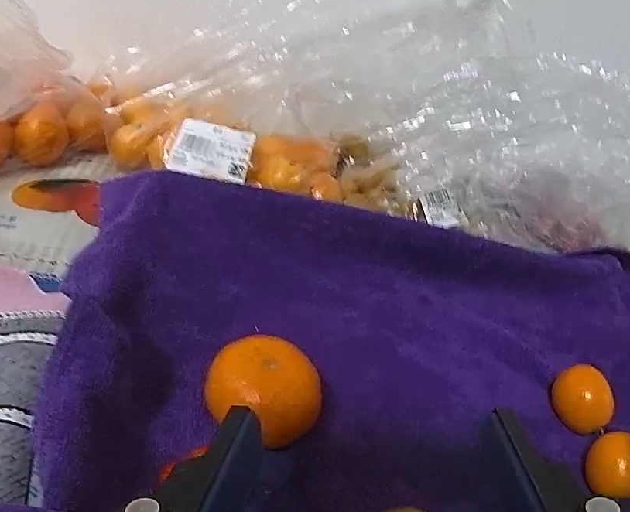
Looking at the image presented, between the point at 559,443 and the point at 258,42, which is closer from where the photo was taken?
the point at 559,443

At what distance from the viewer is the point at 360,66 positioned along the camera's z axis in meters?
0.313

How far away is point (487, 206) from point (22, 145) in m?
0.315

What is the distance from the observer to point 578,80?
26.6cm

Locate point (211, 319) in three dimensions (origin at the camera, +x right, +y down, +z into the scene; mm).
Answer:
(-45, 27, 202)

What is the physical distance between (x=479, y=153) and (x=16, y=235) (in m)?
0.288

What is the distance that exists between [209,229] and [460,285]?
153 mm

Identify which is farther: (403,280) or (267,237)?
(403,280)

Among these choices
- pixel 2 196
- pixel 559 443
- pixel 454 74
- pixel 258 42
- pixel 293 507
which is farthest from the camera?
pixel 454 74

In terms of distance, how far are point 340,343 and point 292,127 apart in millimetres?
158

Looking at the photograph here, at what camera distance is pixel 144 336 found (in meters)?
0.168

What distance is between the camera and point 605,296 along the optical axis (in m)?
0.286

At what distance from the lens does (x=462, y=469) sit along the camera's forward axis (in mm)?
174

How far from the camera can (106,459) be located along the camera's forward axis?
11.6 centimetres

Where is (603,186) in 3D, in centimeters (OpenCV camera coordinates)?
(20.6, -5.4, 29.8)

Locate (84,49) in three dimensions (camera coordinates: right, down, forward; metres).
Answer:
(-0.187, -0.166, 0.325)

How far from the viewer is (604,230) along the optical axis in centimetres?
33.1

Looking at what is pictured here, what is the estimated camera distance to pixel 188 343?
7.38 inches

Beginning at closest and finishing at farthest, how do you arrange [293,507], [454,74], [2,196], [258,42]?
[293,507] → [2,196] → [258,42] → [454,74]

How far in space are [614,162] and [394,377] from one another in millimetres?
229

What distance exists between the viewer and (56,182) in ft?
0.868

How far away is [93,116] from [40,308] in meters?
0.172

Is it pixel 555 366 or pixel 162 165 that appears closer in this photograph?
pixel 555 366
